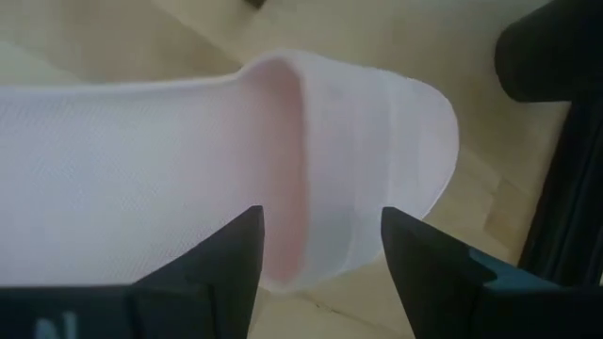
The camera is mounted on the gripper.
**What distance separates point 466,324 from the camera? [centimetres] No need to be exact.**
It's roughly 7 centimetres from the lens.

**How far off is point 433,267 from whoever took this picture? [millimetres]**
Roughly 77 millimetres from the viewpoint.

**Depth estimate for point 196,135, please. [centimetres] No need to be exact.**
It's about 15 centimetres away.

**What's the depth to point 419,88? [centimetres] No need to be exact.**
About 14 centimetres from the camera.

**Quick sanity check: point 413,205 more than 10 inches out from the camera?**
No.

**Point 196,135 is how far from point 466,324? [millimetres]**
About 126 millimetres, straight-line.

